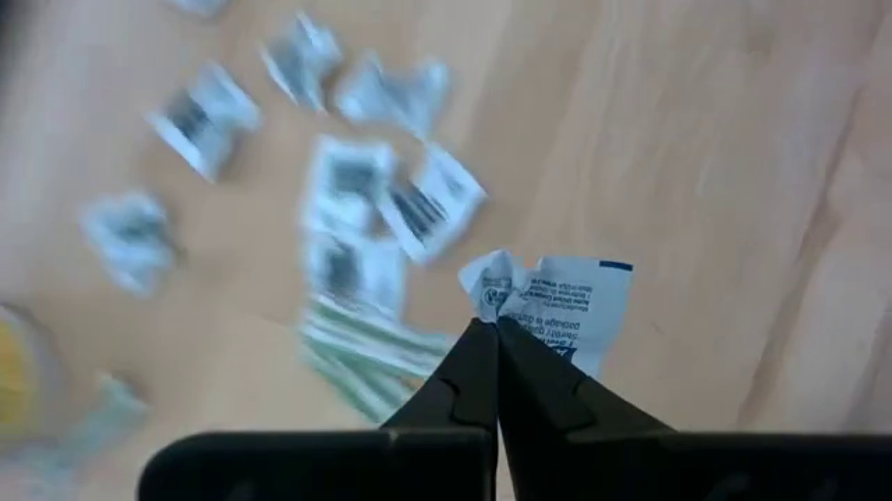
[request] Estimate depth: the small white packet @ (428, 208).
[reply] About 245 millimetres.
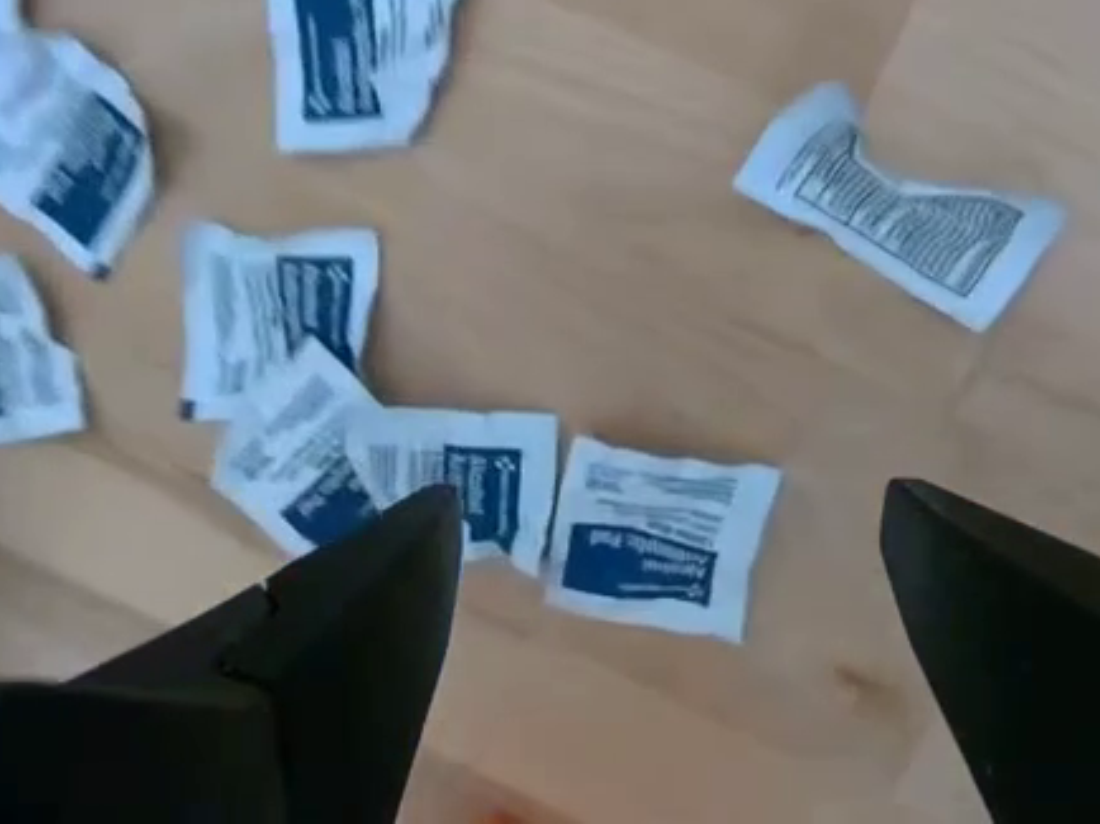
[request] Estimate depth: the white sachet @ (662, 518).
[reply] About 195 millimetres.
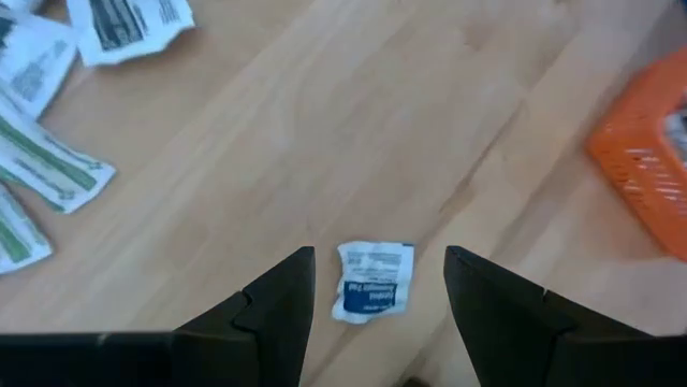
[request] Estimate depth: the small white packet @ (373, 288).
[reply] About 202 millimetres.
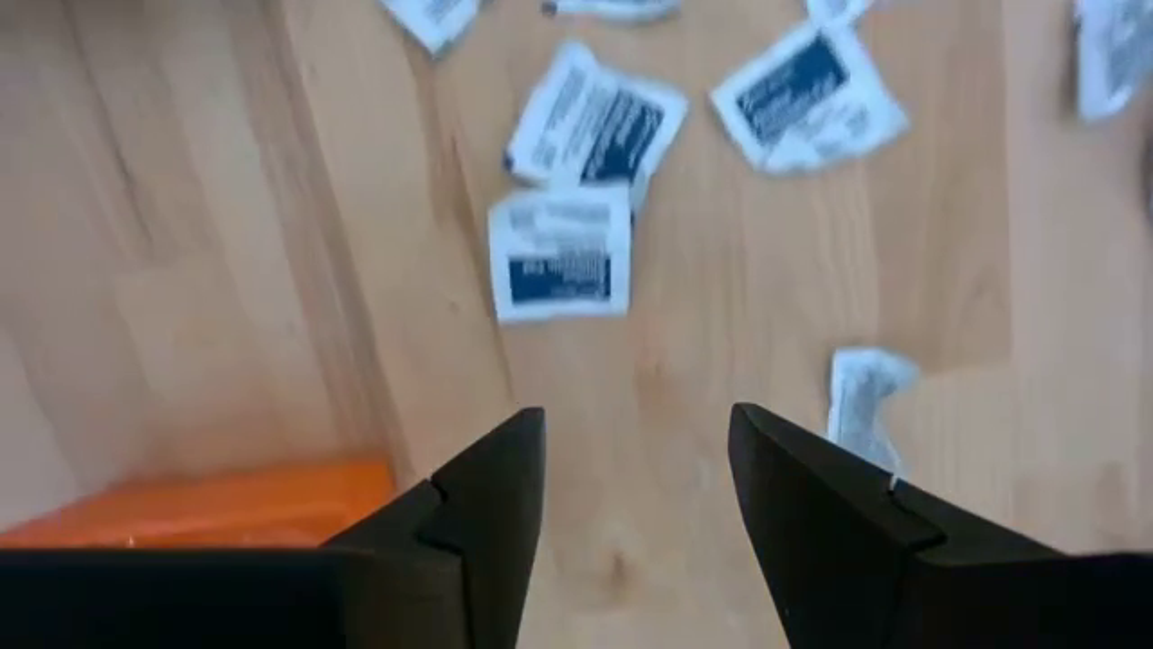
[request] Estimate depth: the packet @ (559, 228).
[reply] About 208 millimetres.
